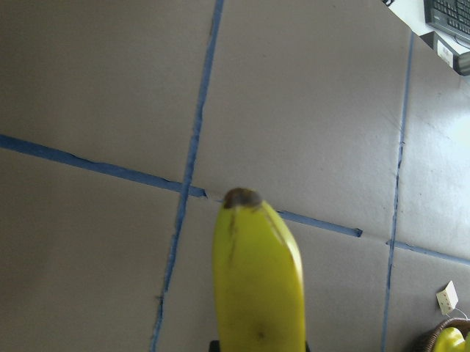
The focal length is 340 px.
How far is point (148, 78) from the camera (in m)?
0.34
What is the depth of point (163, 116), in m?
0.34
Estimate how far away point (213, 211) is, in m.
0.37
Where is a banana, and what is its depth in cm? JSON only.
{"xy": [257, 263], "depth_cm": 12.8}
